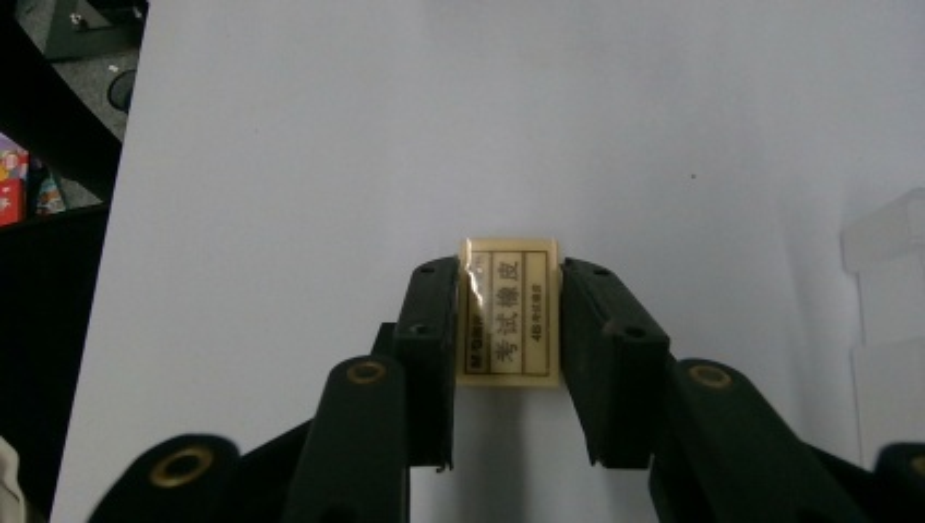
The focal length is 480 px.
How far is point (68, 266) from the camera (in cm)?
28.1
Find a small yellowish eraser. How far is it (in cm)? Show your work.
Pixel: (509, 277)
Endpoints: (508, 240), (508, 384)
Size in pixels = 384 - 240 = 144 px
Real size ≈ 2.7 cm
Distance = focal length · real size / size in pixels = 480 · 2.7 / 144 = 9.0 cm
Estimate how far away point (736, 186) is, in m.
0.120
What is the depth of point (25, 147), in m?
0.346
